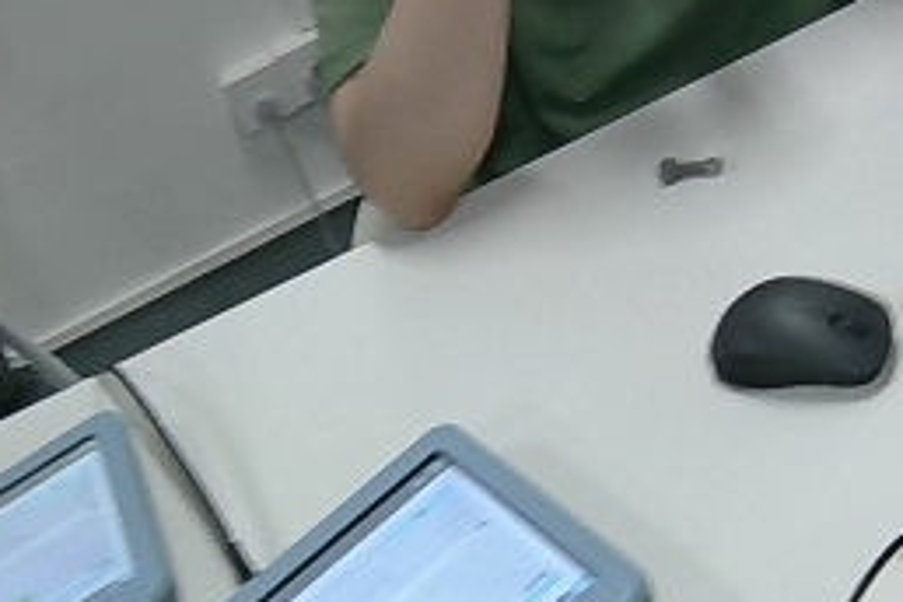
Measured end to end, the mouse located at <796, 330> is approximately 96 mm.
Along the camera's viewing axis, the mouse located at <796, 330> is 886 mm out.
